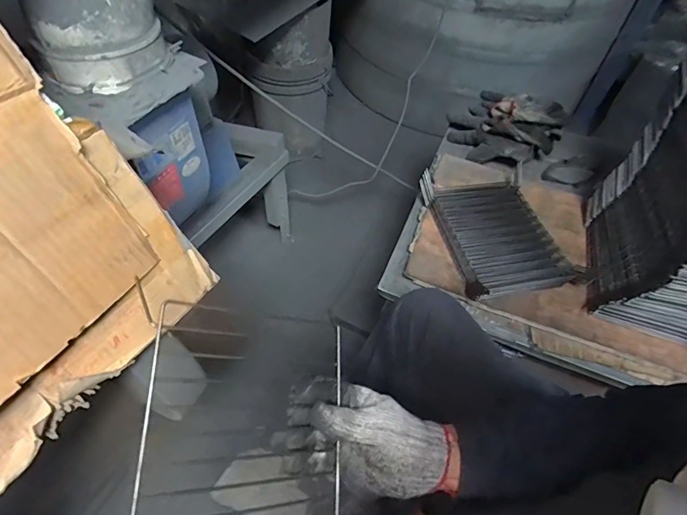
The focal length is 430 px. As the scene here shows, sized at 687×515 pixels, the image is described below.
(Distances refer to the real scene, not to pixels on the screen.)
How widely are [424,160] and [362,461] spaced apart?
161.8 centimetres

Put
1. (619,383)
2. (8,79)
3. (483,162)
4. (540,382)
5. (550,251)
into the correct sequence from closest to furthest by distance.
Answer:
(8,79) < (540,382) < (619,383) < (550,251) < (483,162)

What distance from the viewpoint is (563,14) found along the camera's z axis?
147.9 centimetres

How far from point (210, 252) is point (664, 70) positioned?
183.8 centimetres

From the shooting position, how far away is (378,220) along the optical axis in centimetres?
137.8

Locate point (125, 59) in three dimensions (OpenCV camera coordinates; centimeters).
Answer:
(-28.6, -25.9, 55.9)

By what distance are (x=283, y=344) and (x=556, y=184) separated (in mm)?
914

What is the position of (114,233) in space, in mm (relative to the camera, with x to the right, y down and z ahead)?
(-205, -21, 380)

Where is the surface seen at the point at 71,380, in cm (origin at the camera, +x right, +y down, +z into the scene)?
(-22.6, 10.2, 35.4)

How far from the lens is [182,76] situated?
627 millimetres

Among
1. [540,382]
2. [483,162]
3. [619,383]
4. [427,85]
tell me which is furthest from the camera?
[427,85]

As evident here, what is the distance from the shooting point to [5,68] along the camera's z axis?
1.066 feet

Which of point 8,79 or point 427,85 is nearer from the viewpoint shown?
point 8,79

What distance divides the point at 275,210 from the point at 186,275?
2.935 ft

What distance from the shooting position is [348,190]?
4.721 ft

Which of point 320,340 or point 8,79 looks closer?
point 8,79

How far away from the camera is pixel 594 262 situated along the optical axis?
2.743 feet

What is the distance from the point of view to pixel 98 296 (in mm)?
367

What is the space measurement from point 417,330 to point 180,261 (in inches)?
14.17

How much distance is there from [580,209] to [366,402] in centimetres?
74.1

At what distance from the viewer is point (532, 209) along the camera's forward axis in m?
0.887

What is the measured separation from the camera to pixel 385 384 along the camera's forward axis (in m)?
0.681

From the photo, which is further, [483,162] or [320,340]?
[320,340]
